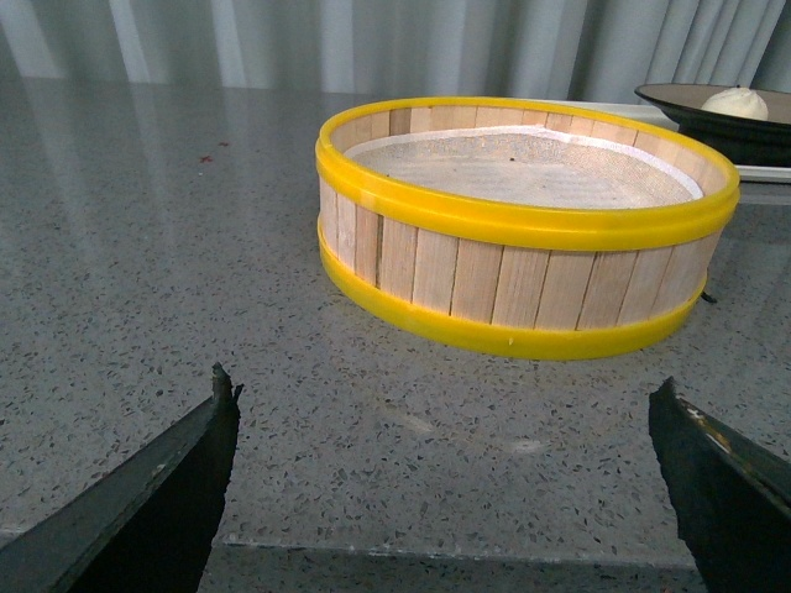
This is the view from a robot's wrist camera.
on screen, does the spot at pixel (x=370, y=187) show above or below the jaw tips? Above.
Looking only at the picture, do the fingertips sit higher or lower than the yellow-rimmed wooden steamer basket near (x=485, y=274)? Lower.
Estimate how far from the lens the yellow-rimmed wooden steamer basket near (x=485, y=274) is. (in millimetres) 197 mm.
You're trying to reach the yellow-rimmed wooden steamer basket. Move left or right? Right.
